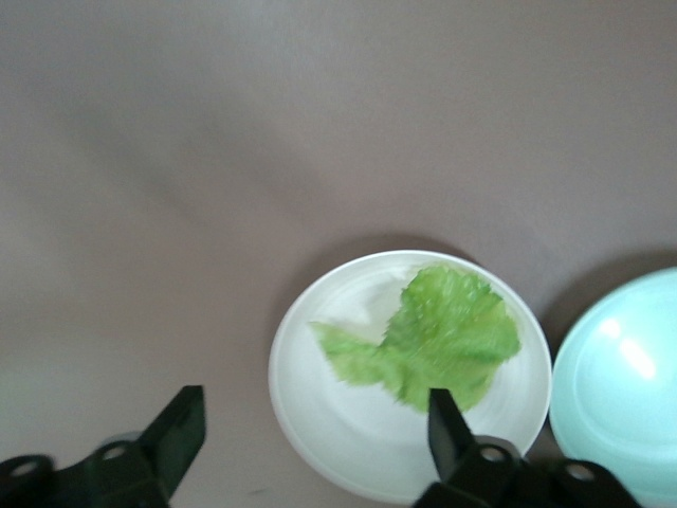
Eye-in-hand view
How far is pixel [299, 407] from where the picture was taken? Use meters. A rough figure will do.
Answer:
0.35 meters
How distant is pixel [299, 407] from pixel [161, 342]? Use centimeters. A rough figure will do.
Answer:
15 centimeters
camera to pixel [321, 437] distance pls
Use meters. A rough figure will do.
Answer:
0.36 meters
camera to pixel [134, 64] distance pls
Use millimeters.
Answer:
333 millimeters
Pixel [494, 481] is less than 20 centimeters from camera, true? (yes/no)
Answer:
Yes
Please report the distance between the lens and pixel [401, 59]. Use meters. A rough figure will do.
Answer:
0.31 meters
